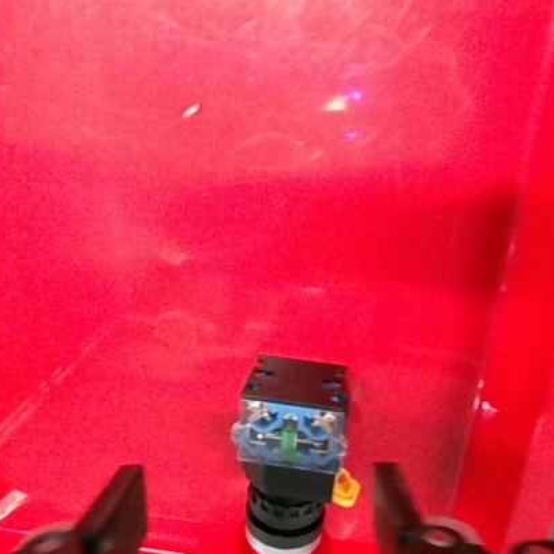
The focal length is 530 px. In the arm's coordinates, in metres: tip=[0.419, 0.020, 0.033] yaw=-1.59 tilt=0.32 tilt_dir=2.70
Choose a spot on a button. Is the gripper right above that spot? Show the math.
Button: at (292, 446)
Going straight down, the gripper lands at: (263, 497)
Offset right in the picture ≈ 0.010 m
Offset up in the picture ≈ 0.020 m
Picture right, in the arm's axes = (cos(yaw), sin(yaw)) = (cos(-1.59), sin(-1.59)) = (-0.019, -1.000)
Picture up, in the arm's axes = (-sin(yaw), cos(yaw)) = (1.000, -0.019)
Move = offset right · picture right + offset up · picture up = 0.010 · (-0.019, -1.000) + 0.020 · (1.000, -0.019) = (0.020, -0.010) m
Target = tip + move = (0.419, 0.020) + (0.020, -0.010) = (0.439, 0.010) m
Length of the move = √(0.020² + (-0.010)²) = 0.022 m
Lined up (within 0.02 m)? 0.022 ≥ 0.02, so no
